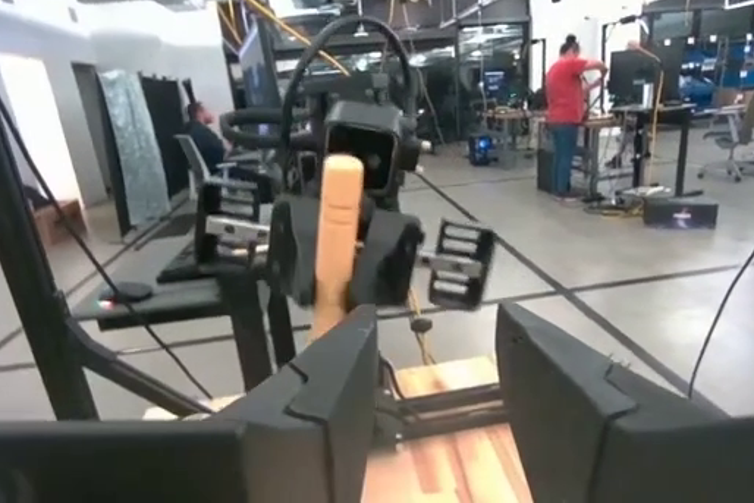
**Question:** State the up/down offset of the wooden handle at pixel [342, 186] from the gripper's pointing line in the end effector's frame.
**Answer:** Go 5 mm up.

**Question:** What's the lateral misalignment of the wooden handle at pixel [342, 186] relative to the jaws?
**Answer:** I'd say 34 mm left.

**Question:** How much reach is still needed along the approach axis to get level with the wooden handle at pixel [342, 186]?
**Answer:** About 106 mm, forward only.

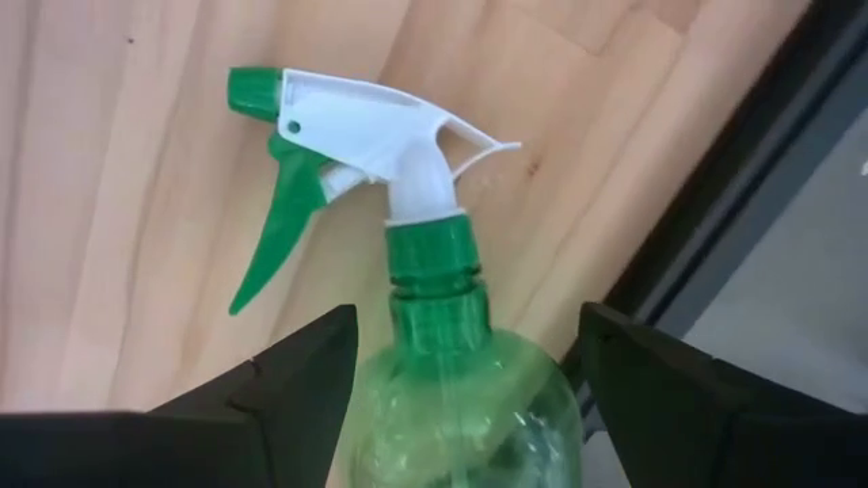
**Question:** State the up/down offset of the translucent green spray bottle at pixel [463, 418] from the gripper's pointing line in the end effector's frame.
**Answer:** Go 40 mm down.

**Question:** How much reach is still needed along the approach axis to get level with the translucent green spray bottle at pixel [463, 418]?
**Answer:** About 11 mm, forward only.

